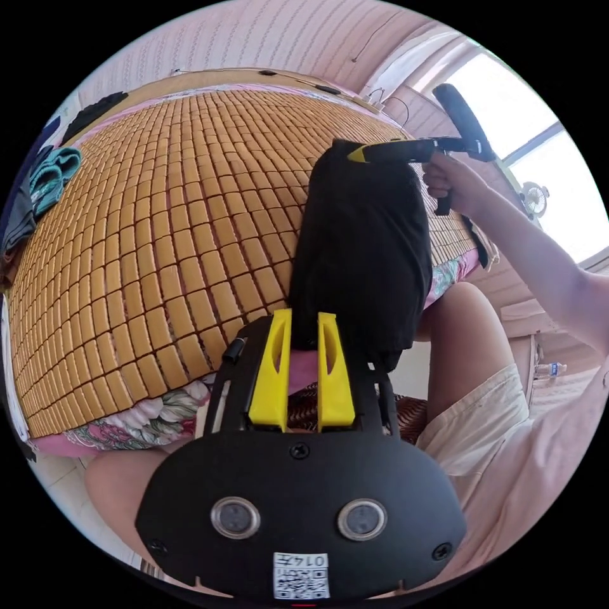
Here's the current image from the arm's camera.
Is the camera closer to pixel <236, 188> than to pixel <190, 430>? Write 1 for yes and 0 for no.
=> 0
Is pixel <148, 330> at less than 23 cm from the camera? Write 1 for yes and 0 for no.
=> 1
camera to pixel <159, 298> distance pls
[cm]
=> 12.9 cm
Do you think pixel <239, 373> or pixel <307, 158> is closer to the camera?
=> pixel <239, 373>
How far is pixel <167, 429> from where the picture was taken? [cm]
=> 11.7 cm
